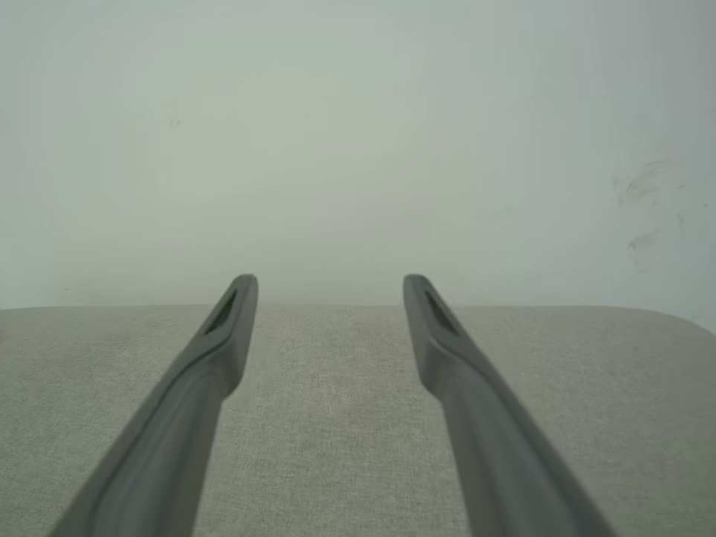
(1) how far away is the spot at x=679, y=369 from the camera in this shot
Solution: 14in
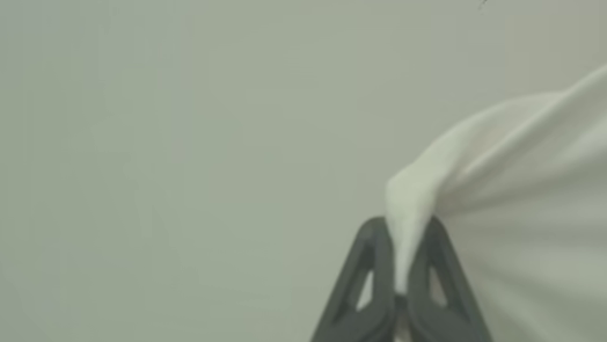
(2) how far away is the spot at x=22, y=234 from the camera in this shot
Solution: 16in
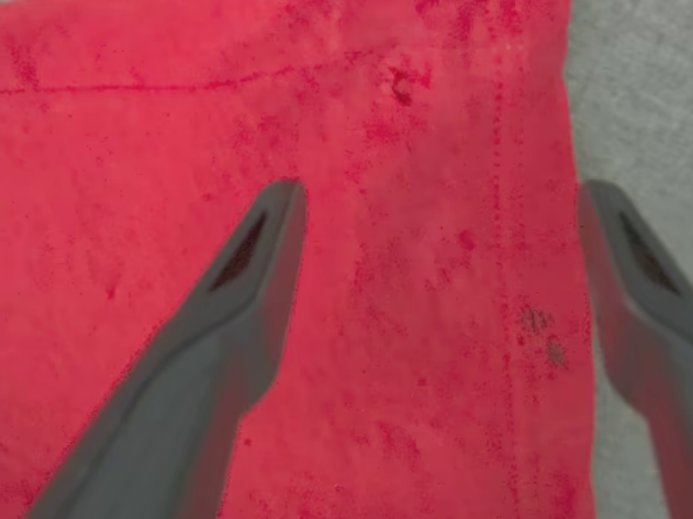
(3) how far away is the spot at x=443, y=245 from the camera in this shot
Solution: 6in
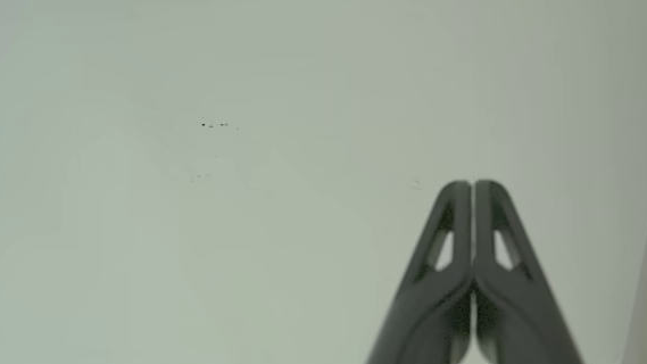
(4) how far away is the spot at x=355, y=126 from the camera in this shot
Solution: 23in
